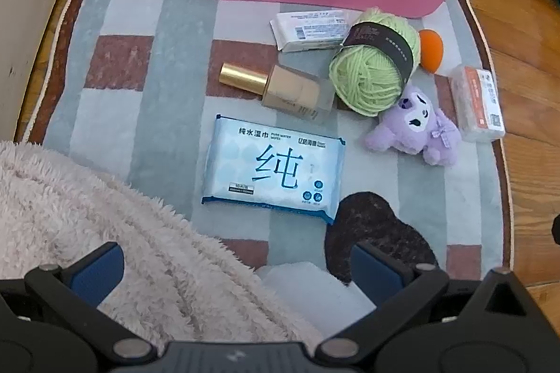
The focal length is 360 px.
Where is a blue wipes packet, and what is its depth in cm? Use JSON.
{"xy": [257, 164], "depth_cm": 30.8}
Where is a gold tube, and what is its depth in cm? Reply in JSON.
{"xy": [239, 77], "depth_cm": 32.7}
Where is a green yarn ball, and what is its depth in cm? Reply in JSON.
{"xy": [367, 81], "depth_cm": 28.2}
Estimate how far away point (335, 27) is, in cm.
34.9
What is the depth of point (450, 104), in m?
0.357
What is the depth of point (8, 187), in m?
0.176
